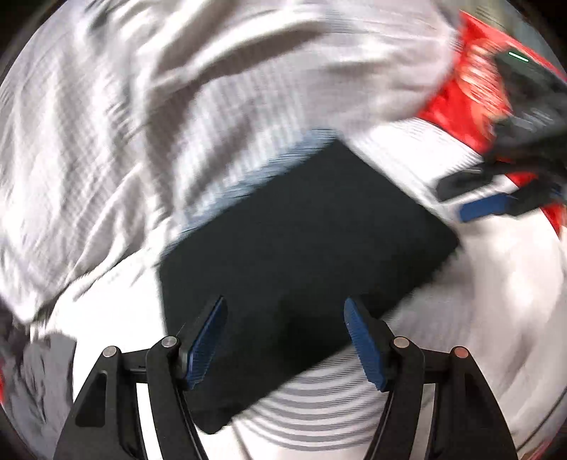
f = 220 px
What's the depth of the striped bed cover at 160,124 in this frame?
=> The striped bed cover at 160,124 sits 21.1 centimetres from the camera.
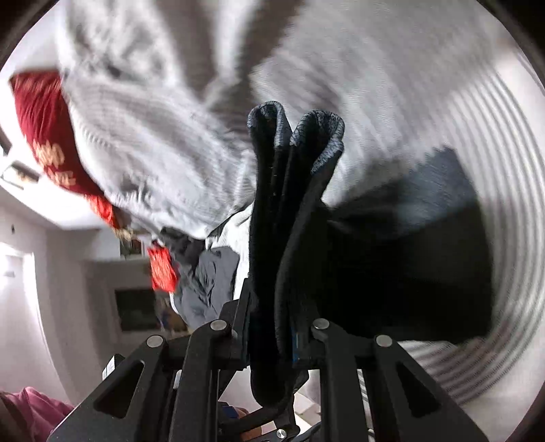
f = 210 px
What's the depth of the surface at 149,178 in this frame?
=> The surface at 149,178 sits 52.7 centimetres from the camera.
